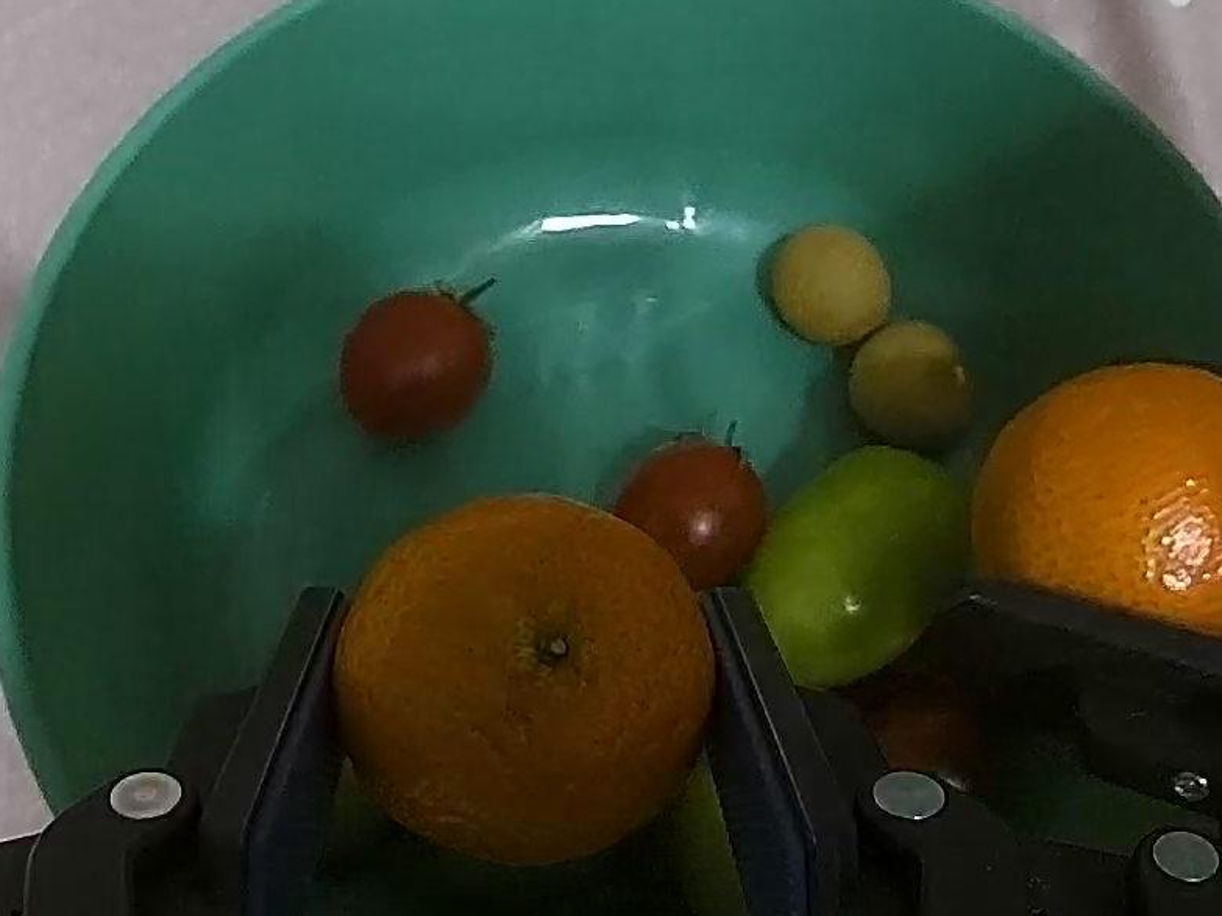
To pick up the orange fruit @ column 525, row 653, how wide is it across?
4.0 cm
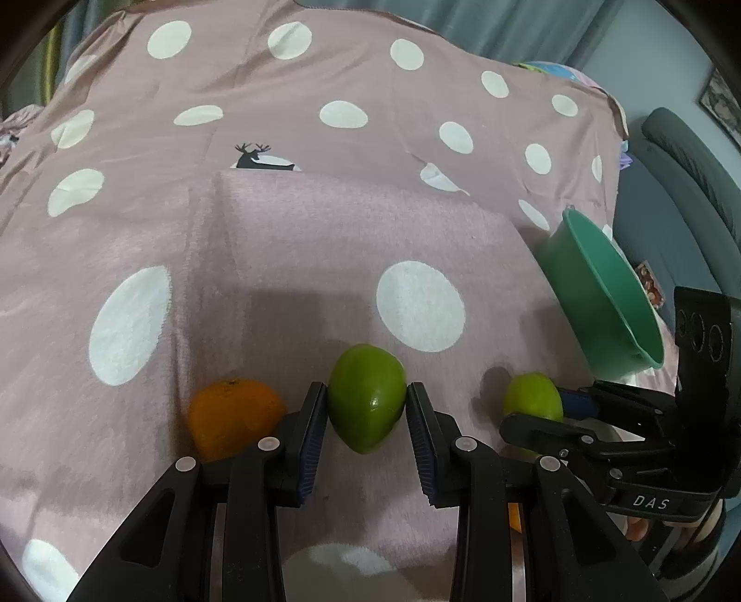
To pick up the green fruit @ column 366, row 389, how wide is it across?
3.3 cm
